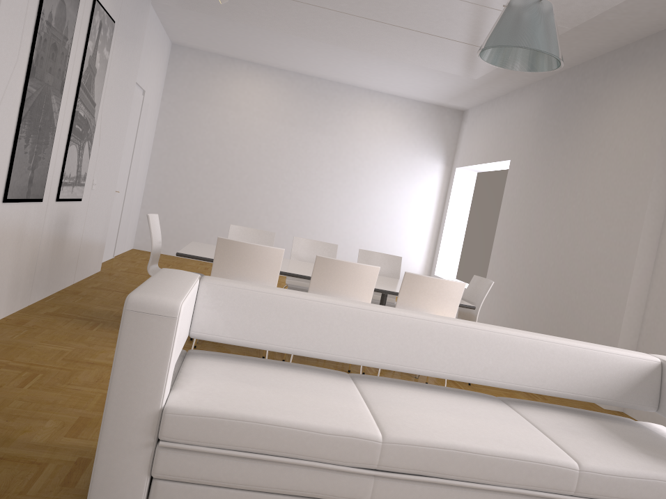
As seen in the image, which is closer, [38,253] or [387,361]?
[387,361]

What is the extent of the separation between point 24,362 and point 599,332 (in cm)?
479

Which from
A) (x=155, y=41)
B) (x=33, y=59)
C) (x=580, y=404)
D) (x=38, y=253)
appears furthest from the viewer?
(x=155, y=41)

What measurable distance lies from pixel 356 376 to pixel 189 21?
7253 millimetres

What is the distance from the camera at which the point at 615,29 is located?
19.1 feet

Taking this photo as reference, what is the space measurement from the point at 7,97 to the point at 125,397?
2.74 m

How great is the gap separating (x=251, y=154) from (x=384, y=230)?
269 cm

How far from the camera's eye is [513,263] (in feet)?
25.8

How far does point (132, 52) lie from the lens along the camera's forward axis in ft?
22.8

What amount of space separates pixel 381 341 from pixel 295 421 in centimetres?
76

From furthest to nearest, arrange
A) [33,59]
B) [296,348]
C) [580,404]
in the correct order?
[580,404], [33,59], [296,348]

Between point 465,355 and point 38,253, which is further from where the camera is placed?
point 38,253

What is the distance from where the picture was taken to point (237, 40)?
918cm

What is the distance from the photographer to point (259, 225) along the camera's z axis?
10.7 m

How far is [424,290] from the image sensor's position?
14.8 feet

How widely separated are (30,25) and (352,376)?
314 centimetres

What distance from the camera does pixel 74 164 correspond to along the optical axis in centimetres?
556

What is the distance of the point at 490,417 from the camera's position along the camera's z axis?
259 cm

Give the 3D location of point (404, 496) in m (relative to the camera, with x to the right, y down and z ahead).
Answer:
(0.25, 0.87, 2.19)

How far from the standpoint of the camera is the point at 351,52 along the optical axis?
337 inches

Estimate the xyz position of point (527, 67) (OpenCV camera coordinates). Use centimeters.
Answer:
(111, -105, 349)

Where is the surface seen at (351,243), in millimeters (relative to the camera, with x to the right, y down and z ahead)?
(328, -113, 10940)

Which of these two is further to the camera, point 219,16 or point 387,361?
point 219,16
